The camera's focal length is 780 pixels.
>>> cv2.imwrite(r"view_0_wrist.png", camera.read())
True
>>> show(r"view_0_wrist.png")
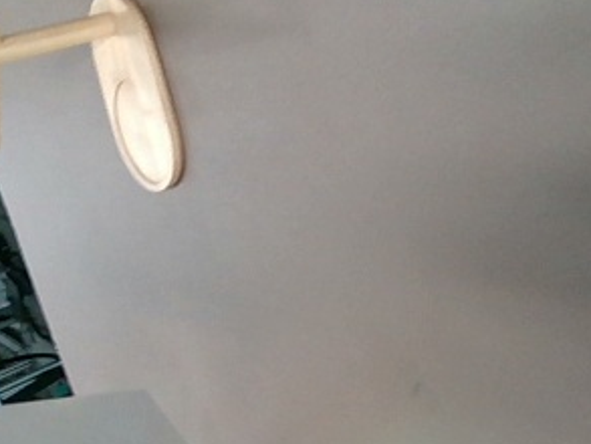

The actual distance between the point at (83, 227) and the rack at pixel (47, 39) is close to 0.450 metres.
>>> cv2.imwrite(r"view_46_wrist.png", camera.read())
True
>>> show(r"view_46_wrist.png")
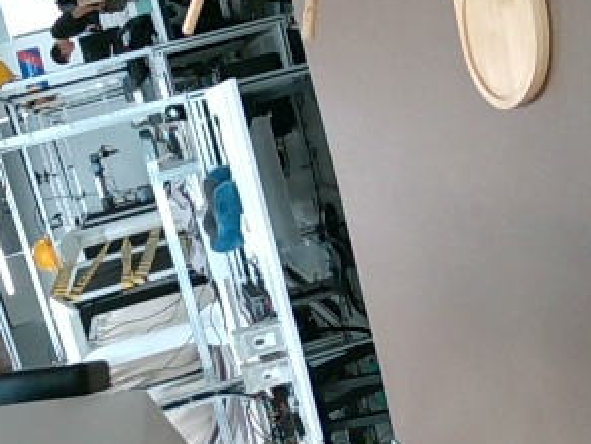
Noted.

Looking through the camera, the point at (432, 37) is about 0.895 metres away.
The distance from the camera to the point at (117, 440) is 0.154 metres.
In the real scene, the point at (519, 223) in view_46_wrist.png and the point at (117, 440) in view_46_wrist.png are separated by 0.700 metres, point to point.
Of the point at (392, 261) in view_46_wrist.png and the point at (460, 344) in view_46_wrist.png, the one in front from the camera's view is the point at (460, 344) in view_46_wrist.png.
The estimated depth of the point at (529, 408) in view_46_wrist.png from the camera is 0.893 metres.
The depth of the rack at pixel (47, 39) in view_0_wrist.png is 0.819 metres.
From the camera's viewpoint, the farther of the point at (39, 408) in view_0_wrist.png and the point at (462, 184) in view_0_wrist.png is the point at (462, 184) in view_0_wrist.png.
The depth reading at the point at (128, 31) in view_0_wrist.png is 0.849 metres.
